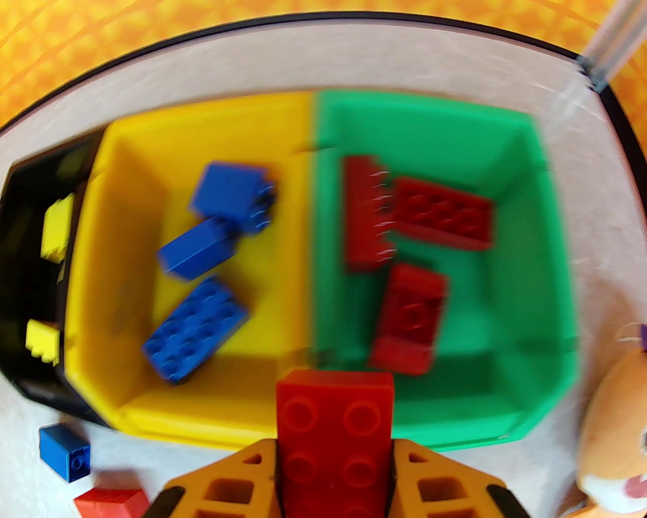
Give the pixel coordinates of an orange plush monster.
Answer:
[617,430]

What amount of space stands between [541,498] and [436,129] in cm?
26.8

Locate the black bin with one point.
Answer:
(20, 202)

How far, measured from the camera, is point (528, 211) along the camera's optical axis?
0.497ft

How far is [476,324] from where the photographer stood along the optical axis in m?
0.198

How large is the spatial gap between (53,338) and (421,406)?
244 mm

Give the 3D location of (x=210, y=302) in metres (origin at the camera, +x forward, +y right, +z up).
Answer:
(0.185, -0.066, -0.013)

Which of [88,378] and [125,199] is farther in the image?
[125,199]

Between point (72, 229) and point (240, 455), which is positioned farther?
point (72, 229)

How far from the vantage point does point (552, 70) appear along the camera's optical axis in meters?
0.247

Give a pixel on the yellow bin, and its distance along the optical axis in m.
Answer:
(202,109), 0.148 m

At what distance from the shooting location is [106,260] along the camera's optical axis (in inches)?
5.92

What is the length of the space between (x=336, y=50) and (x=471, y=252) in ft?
0.675

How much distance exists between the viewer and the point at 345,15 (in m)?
0.270

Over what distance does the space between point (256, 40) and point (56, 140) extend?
23.7cm

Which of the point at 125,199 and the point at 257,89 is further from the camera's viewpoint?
the point at 257,89

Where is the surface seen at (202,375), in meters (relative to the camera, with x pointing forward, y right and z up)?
(0.195, -0.076, -0.059)

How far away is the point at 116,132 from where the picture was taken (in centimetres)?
14.8

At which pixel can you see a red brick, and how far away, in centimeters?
(334, 420), 7.8 centimeters

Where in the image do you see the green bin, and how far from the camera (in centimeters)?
(429, 117), 14.9 centimeters

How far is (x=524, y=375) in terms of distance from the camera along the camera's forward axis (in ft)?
0.499

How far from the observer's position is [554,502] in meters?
0.171
